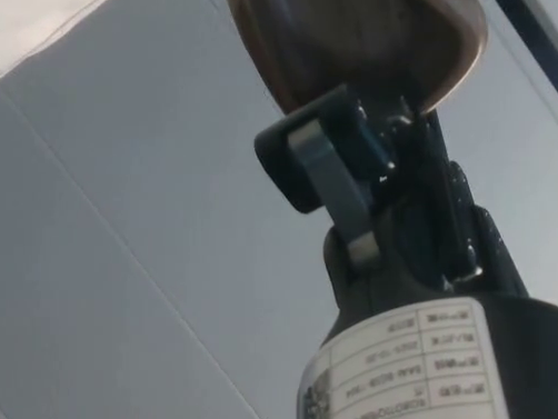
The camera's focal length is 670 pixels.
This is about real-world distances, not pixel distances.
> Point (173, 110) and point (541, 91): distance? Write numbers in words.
Fifty-one centimetres
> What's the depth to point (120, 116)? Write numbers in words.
Ninety-two centimetres
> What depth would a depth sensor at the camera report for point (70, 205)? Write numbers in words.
Ninety-four centimetres
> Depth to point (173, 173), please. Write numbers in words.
Ninety-four centimetres
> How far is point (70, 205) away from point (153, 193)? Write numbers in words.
Eleven centimetres
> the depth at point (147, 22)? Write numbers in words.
Ninety centimetres
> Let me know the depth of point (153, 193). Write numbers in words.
Ninety-four centimetres
